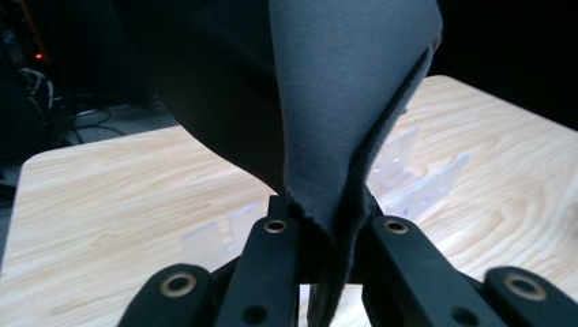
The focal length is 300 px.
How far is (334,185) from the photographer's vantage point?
7.8 centimetres

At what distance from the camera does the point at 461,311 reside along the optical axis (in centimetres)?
5.1

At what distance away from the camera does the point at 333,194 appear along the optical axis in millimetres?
78
